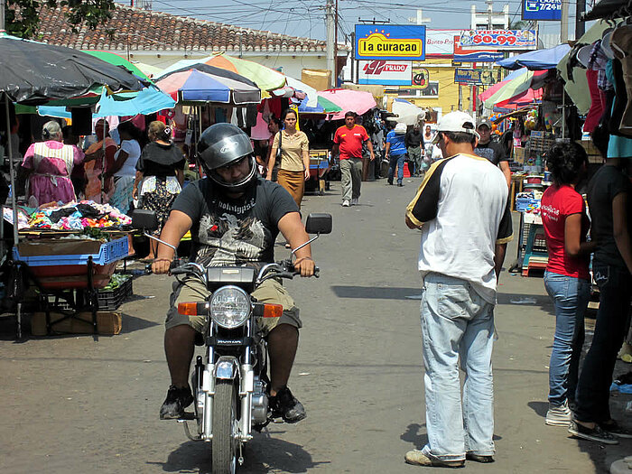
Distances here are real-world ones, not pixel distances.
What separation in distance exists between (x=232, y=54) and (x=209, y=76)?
24.7 m

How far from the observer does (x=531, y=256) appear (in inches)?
455

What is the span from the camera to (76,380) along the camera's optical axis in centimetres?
683

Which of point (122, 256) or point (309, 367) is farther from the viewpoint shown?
point (122, 256)

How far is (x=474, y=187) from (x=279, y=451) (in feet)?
6.24

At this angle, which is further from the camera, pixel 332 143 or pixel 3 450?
pixel 332 143

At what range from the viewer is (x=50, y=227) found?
30.2 ft

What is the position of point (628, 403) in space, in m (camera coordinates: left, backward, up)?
(-2.19, -6.27, -1.17)

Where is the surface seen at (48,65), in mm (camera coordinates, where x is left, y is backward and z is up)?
(2340, -7812, 1500)

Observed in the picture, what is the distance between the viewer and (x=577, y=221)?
5.71 m

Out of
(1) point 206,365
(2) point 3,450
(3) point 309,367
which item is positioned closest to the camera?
(1) point 206,365

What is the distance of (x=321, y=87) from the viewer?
101ft

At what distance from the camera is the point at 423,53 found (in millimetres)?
53156

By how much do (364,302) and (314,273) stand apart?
5158 millimetres

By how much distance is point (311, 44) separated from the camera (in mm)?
40031

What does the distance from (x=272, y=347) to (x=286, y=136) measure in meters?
10.1

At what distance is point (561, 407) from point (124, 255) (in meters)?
4.73

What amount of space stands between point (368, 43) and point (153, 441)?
48894mm

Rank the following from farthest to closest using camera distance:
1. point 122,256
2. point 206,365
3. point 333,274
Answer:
point 333,274 > point 122,256 > point 206,365

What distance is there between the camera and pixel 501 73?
62938 millimetres

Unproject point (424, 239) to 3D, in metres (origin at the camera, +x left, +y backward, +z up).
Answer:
(-0.63, -5.14, -0.02)

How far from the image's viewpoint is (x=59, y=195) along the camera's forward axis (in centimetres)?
1172

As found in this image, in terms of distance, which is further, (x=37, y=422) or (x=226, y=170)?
(x=37, y=422)
